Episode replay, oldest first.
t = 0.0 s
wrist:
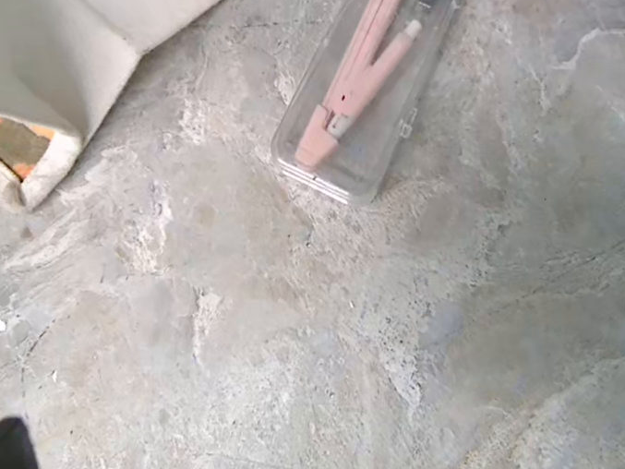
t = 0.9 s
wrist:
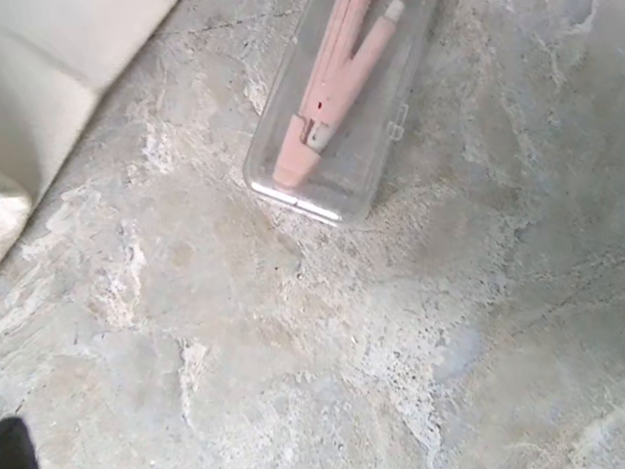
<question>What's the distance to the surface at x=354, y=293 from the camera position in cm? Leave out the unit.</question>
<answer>22.3</answer>
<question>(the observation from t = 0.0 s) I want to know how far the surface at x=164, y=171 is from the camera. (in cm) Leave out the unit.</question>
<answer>26.2</answer>
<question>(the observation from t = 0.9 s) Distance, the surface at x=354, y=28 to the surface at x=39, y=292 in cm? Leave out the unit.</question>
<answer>14.8</answer>
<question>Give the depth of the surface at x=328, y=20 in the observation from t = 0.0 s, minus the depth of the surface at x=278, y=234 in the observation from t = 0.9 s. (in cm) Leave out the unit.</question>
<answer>4.3</answer>
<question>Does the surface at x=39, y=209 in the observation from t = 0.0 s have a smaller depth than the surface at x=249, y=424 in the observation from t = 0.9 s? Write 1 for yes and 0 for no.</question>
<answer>0</answer>
